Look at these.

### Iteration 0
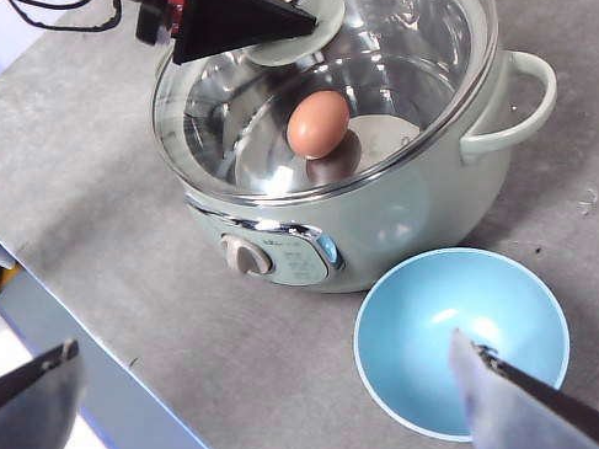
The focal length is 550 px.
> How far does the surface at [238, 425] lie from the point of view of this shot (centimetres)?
40.1
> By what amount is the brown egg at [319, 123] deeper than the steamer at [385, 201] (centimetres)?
9.2

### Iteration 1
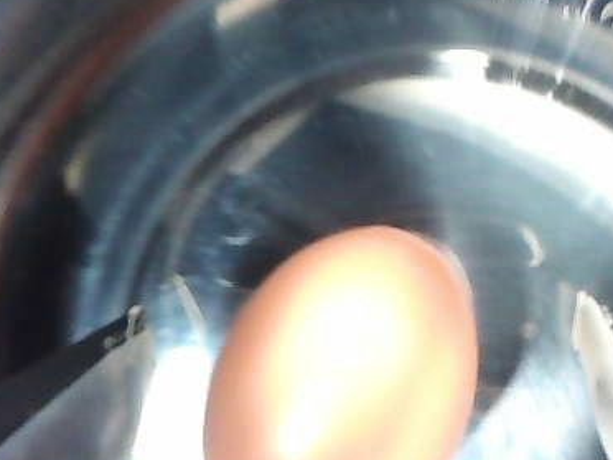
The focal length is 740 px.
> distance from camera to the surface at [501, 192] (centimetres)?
16.9

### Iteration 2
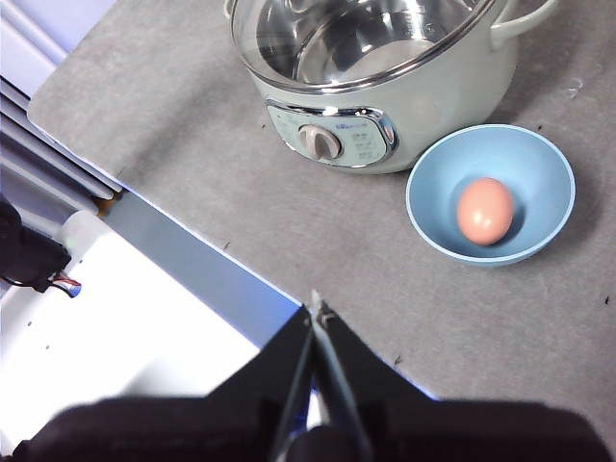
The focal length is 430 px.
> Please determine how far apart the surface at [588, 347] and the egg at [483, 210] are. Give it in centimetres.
12.4
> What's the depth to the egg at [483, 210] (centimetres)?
34.5
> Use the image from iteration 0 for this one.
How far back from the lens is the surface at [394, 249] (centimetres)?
35.9
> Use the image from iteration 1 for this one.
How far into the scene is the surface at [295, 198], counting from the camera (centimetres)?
17.6
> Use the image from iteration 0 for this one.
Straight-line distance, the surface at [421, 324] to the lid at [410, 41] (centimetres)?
20.3
